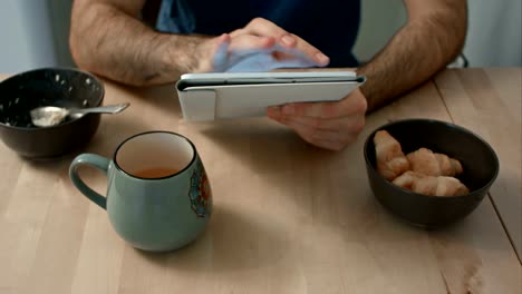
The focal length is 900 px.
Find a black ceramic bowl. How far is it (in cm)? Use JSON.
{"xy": [437, 143], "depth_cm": 103.8}
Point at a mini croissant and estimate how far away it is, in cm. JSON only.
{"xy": [431, 184], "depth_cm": 95.3}
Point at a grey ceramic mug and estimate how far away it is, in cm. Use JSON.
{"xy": [152, 189], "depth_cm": 87.8}
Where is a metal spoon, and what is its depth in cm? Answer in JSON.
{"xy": [63, 113], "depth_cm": 109.7}
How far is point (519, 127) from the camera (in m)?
1.133
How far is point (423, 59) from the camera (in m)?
1.227
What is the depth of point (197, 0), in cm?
142.3
